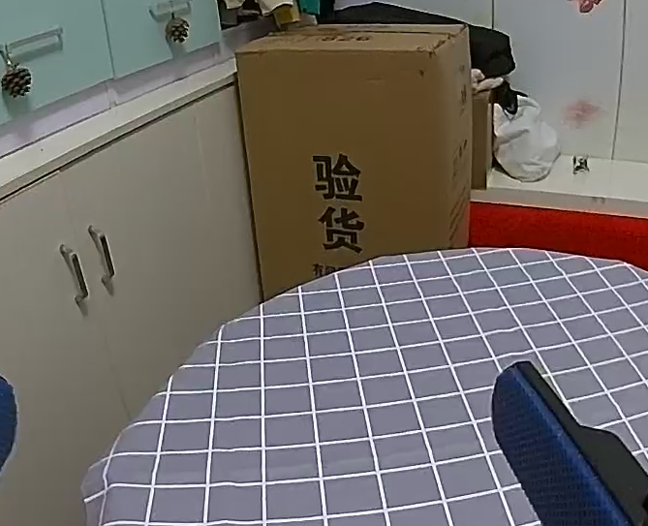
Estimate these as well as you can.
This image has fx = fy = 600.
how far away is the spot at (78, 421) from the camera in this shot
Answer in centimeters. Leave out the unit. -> 97.1
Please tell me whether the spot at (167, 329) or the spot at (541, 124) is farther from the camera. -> spot at (541, 124)
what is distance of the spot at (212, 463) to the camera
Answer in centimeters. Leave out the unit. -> 40.5
